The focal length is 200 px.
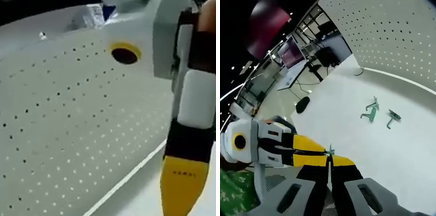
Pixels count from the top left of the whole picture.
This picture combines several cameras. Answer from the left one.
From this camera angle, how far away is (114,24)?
0.149 m

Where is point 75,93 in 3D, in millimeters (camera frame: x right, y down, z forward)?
(-72, -33, 432)

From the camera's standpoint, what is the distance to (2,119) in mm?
341

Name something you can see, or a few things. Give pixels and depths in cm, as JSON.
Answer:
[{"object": "white perforated mounting plate", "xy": [24, 146], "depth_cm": 35.6}]

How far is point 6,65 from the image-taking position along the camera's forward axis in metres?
0.356

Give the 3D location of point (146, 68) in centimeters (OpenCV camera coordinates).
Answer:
(3.2, -3.5, 17.2)

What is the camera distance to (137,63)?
0.548ft

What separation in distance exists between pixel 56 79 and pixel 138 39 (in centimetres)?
29.8

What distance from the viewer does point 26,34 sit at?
281.3 cm

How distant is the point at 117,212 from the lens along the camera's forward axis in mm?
359

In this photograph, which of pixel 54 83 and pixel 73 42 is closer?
pixel 54 83

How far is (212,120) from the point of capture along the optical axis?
0.319 feet

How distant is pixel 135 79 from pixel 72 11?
334.9cm

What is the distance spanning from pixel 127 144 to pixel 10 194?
0.298 metres

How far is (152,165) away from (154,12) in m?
0.415

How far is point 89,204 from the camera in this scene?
406 mm

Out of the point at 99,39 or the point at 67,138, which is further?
the point at 99,39

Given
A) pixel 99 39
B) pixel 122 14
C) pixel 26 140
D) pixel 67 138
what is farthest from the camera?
pixel 99 39
